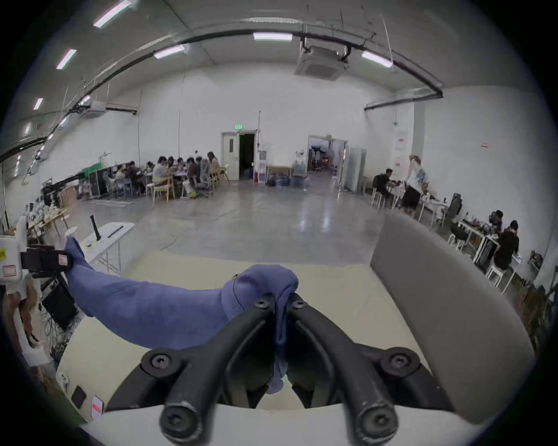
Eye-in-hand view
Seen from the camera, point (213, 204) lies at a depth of 12.3 feet.
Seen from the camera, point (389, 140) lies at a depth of 19.3 feet.
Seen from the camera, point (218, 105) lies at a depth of 16.8 feet.
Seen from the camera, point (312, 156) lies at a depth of 22.4 feet.
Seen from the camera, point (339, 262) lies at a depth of 6.7 feet.
